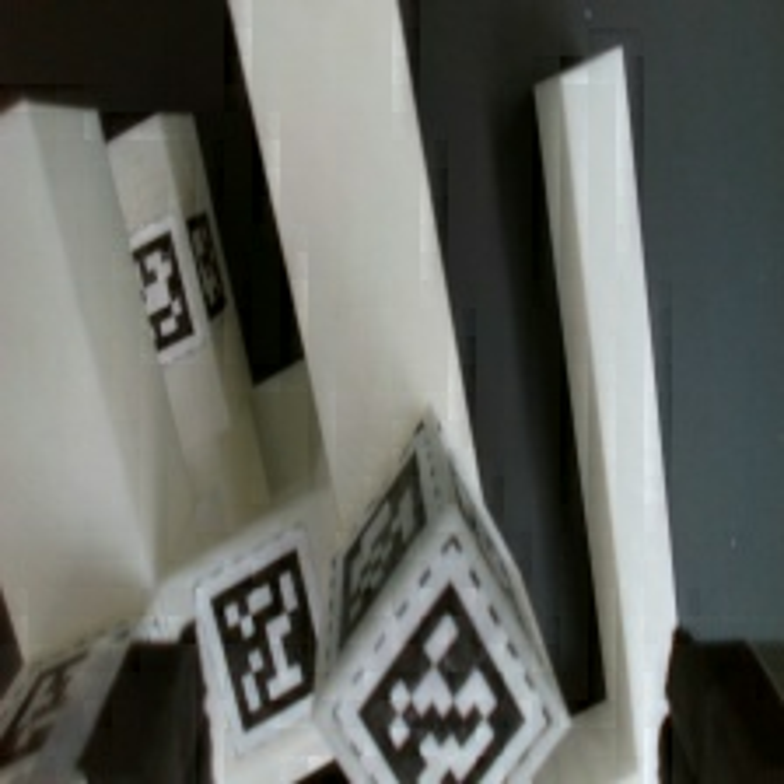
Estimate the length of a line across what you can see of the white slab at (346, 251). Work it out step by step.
Actual size ≈ 2.8 cm
Opposite edges: (290, 263), (430, 235)
Size in the image = √((430 - 290)² + (263 - 235)²) = 143 px
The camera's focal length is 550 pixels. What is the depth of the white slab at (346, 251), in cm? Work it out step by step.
Depth = focal length × actual size / size in the image = 550 × 2.8 / 143 = 10.8 cm
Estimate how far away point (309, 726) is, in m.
0.125
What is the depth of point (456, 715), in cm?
9.0
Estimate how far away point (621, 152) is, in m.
0.179
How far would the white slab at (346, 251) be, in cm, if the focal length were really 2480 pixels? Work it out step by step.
Depth = focal length × actual size / size in the image = 2480 × 2.8 / 143 = 48.6 cm
